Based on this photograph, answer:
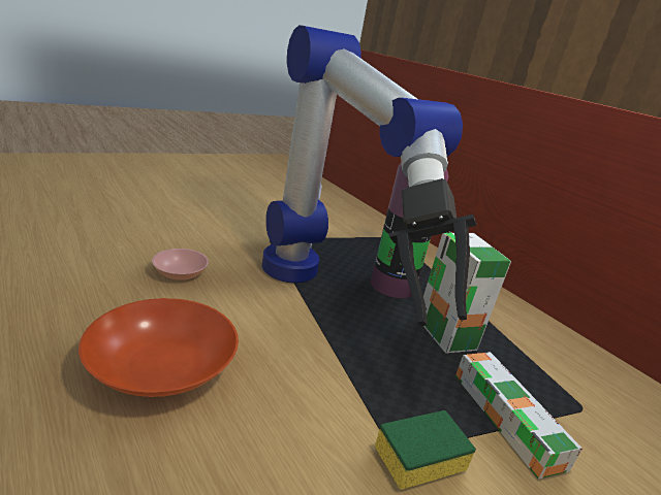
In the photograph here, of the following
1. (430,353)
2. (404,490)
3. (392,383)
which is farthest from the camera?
(430,353)

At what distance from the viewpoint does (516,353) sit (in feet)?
2.498

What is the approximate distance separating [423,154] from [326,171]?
1081mm

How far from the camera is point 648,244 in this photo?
0.865 meters

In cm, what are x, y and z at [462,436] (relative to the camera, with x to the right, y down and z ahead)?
(15.0, 21.6, 52.6)

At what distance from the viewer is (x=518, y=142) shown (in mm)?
1053

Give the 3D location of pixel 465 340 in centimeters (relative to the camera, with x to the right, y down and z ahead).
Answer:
(21.2, 14.7, 72.7)

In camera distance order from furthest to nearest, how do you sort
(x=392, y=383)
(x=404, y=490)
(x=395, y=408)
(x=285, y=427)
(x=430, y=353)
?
(x=430, y=353) > (x=392, y=383) > (x=395, y=408) > (x=285, y=427) > (x=404, y=490)

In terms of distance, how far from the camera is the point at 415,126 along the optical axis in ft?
2.026

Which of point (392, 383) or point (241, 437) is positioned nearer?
point (241, 437)

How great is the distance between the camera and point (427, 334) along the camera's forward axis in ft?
2.509

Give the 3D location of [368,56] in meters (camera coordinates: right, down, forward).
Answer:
(0.117, -0.593, 1.428)

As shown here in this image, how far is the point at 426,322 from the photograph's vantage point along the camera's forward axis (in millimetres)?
543

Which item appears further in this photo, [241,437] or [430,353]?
[430,353]

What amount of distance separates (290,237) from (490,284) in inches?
13.21

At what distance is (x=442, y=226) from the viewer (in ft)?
1.900

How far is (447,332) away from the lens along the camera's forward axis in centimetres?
72.0

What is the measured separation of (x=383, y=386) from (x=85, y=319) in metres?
0.430

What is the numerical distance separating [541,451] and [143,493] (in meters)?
0.430

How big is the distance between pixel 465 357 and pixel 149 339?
1.448 ft

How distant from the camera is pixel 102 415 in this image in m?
0.513

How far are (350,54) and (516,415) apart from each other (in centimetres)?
54.6

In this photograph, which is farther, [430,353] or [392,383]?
[430,353]
